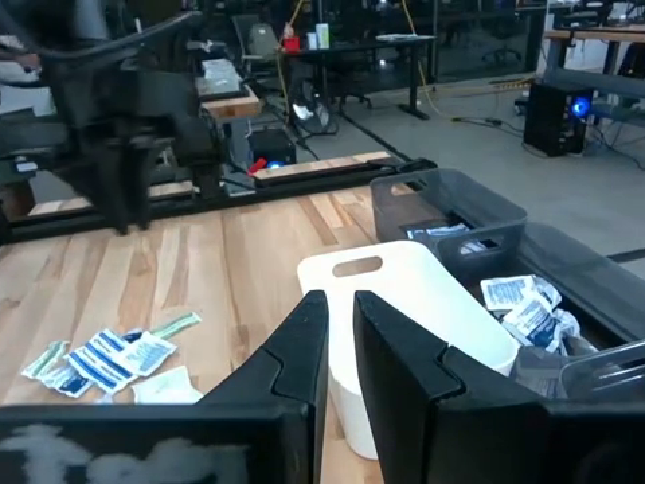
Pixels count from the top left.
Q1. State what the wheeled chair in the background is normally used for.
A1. It is normally used for sitting on, often at a desk.

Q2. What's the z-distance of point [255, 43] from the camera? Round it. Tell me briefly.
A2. 150 inches.

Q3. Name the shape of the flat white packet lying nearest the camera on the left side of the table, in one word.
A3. Square

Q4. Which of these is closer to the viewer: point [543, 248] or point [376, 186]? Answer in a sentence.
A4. Point [543, 248] is nearer the lens.

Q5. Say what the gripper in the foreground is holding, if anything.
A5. The gripper isn't holding anything between its fingers.

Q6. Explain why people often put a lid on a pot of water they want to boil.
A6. A lid traps heat, so the water boils faster.

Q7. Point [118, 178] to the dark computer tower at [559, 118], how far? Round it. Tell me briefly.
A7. Estimated: 130 inches.

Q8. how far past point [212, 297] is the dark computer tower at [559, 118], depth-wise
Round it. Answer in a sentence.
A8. I'd say 97 inches.

